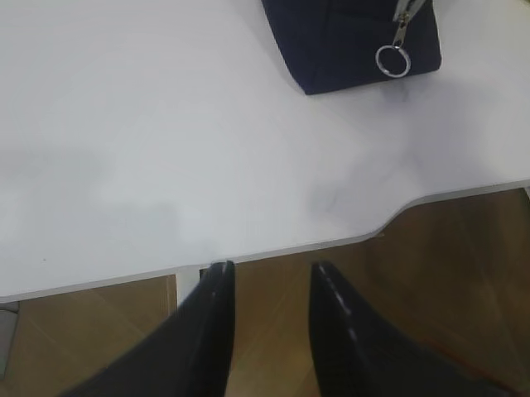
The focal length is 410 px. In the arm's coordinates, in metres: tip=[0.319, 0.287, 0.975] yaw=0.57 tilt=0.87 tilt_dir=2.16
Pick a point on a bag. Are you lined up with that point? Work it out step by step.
Bag: pixel (330, 40)
Spot straight below the gripper: (271, 366)
Offset right in the picture ≈ 0.047 m
Offset up in the picture ≈ 0.247 m
Picture right, in the arm's axes = (cos(yaw), sin(yaw)) = (cos(0.57), sin(0.57)) = (0.842, 0.540)
Picture up, in the arm's axes = (-sin(yaw), cos(yaw)) = (-0.540, 0.842)
Move = offset right × picture right + offset up × picture up = 0.047 × (0.842, 0.540) + 0.247 × (-0.540, 0.842) = (-0.094, 0.233) m
Goal = tip + move = (0.319, 0.287) + (-0.094, 0.233) = (0.225, 0.520) m
Length of the move = √((-0.094)² + 0.233²) = 0.251 m
Lined up (within 0.02 m)? 0.251 ≥ 0.02, so no
